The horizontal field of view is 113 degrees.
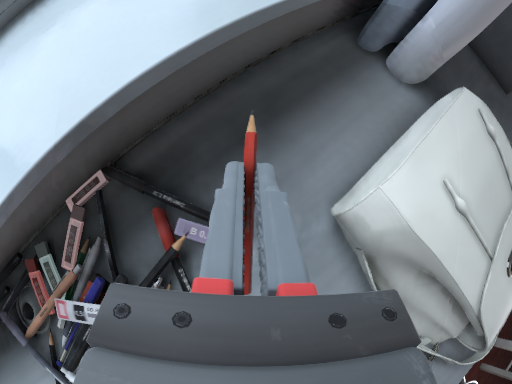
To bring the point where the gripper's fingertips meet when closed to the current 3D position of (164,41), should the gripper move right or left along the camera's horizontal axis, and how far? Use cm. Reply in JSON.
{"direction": "left", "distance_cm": 5.2}

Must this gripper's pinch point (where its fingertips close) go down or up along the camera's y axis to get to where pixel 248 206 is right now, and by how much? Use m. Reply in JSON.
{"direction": "down", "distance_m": 0.021}

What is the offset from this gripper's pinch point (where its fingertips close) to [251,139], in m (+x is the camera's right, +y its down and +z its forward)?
(0.001, -0.023, 0.003)

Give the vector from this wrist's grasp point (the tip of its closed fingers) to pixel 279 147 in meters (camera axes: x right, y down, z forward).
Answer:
(0.027, -0.031, 0.079)

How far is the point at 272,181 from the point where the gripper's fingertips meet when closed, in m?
0.03

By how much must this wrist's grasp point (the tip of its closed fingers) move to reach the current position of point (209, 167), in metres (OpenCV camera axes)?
(-0.039, -0.011, 0.070)

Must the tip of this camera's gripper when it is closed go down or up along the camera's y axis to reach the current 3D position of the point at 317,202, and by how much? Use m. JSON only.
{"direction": "down", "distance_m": 0.021}

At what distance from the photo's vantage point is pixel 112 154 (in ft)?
0.73

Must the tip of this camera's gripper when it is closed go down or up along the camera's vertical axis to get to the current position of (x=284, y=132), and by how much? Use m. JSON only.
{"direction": "up", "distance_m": 0.047}

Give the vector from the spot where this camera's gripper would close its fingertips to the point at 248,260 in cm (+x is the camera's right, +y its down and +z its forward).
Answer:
(0.0, 5.4, -1.2)

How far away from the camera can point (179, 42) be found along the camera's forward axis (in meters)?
0.14

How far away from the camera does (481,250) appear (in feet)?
0.53

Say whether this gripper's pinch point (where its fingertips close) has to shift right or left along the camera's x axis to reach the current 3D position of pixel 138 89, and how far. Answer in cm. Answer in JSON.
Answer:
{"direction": "left", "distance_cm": 6.7}

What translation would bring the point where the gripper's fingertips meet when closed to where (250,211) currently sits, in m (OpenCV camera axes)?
(0.001, 0.024, -0.006)

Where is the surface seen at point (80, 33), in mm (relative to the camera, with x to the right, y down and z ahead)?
(-127, -115, 133)

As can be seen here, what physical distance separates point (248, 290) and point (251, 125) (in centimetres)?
10.8

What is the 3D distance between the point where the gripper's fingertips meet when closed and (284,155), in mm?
87

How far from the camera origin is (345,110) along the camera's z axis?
262 mm
